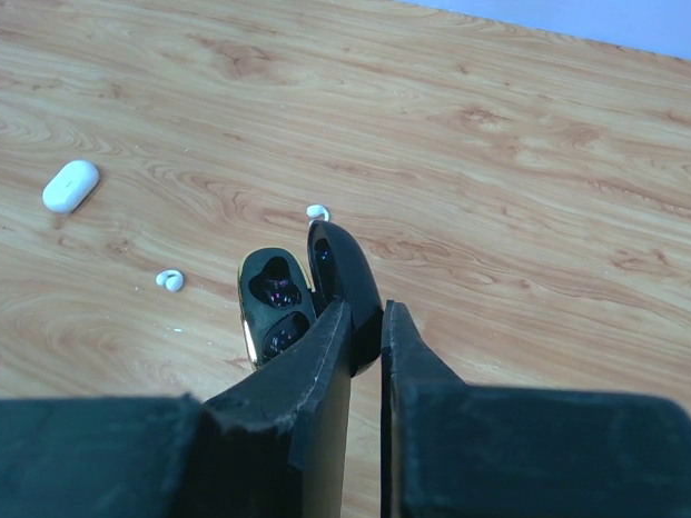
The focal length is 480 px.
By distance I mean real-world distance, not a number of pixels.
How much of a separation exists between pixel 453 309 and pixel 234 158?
0.308 metres

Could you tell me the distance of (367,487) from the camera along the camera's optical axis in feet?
1.384

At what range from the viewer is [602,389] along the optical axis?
16.58 inches

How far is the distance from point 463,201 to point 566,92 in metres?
0.191

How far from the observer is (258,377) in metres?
0.089

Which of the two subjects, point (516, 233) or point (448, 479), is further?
point (516, 233)

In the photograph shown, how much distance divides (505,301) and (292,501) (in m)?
0.428

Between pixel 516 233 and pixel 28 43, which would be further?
pixel 28 43

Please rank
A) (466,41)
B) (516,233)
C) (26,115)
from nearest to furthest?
(516,233)
(466,41)
(26,115)

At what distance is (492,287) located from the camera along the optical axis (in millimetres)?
470

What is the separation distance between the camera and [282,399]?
7.7cm

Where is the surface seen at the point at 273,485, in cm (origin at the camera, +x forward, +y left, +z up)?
(6.0, 0.9, -2.8)

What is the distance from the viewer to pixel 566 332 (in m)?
0.444

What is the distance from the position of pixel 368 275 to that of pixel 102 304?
0.463 m

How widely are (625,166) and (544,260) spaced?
0.148 m

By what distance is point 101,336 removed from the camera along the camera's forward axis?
511 mm

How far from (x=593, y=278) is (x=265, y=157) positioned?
0.382 metres

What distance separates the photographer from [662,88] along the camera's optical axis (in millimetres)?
524

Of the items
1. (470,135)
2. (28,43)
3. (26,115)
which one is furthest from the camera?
(28,43)

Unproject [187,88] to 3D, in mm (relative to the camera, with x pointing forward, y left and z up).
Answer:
(618, 199, 217)

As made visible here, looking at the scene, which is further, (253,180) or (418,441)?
(253,180)

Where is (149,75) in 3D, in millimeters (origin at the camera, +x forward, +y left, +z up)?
(635, 253, 240)

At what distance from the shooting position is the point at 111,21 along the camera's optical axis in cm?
68.1
